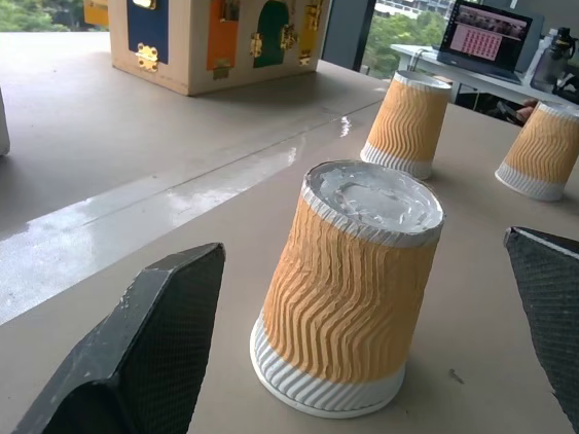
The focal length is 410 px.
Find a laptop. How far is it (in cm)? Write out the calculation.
Location: (496, 31)
Opposite edges: (446, 29), (523, 49)
Size in the image = √((523 − 446)² + (49 − 29)²) = 80 px
Physical size ≈ 27.5 cm
Distance = focal length × physical size ÷ size in the image = 410 × 27.5 ÷ 80 = 140.9 cm
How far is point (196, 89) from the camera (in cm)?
44.6
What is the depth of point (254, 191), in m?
0.30
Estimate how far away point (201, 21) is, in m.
0.41
